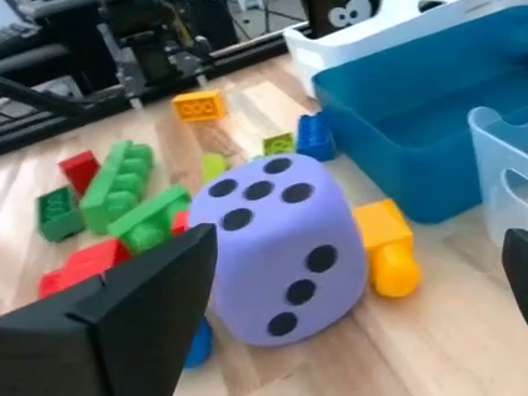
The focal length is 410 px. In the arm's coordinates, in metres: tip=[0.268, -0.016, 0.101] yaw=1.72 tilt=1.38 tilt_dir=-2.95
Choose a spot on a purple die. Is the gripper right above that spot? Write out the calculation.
Purple die: at (280, 247)
Spot straight below the gripper: below the picture
Error right in the picture ≈ -0.043 m
Error up in the picture ≈ 0.061 m
Picture right, in the arm's axes = (cos(yaw), sin(yaw)) = (cos(1.72), sin(1.72)) = (-0.149, 0.989)
Picture up, in the arm's axes = (-sin(yaw), cos(yaw)) = (-0.989, -0.149)
Move = error right · picture right + error up · picture up = -0.043 · (-0.149, 0.989) + 0.061 · (-0.989, -0.149) = (-0.054, -0.052) m
New position = tip + move = (0.268, -0.016) + (-0.054, -0.052) = (0.214, -0.068) m
Distance to move = √((-0.054)² + (-0.052)²) = 0.075 m
Lined up (within 0.02 m)? 0.075 ≥ 0.02, so no
